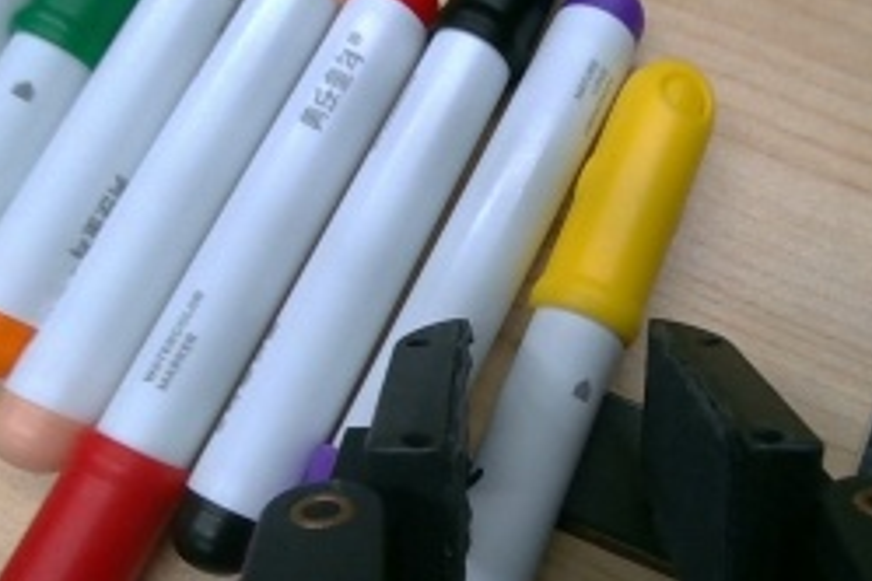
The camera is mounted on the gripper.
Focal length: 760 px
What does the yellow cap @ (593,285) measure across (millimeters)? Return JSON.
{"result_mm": 17}

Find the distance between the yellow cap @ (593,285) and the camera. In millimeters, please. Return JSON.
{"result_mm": 115}

